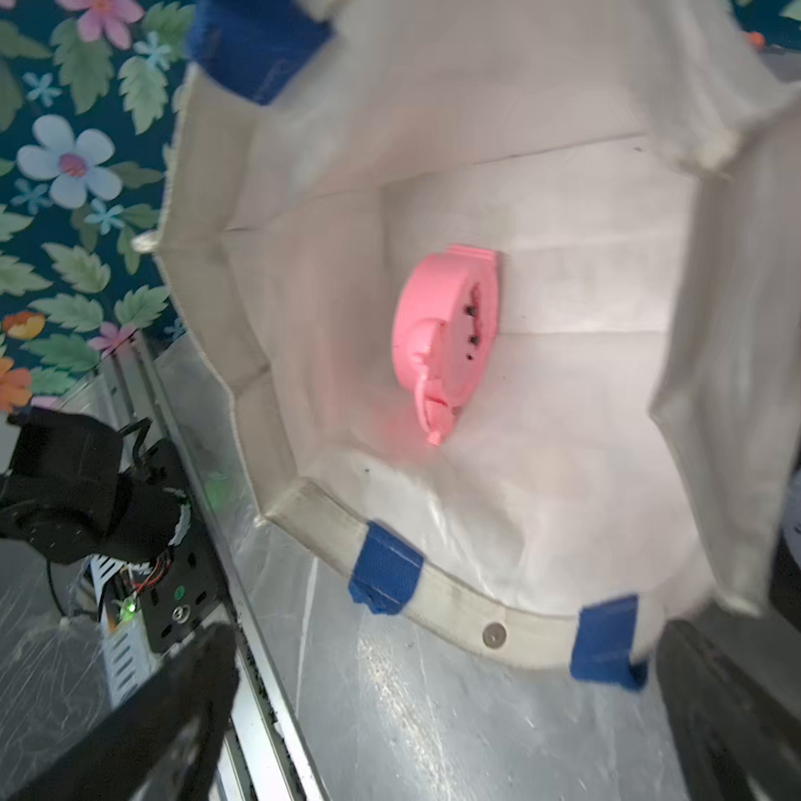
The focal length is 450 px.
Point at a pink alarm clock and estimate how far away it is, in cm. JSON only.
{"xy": [446, 340], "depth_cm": 28.3}
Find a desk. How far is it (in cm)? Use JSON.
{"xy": [398, 728], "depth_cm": 29.1}
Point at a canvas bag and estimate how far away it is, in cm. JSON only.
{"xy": [537, 173], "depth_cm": 28.1}
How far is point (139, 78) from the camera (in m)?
0.50
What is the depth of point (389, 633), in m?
0.32
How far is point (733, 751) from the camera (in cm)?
7.5
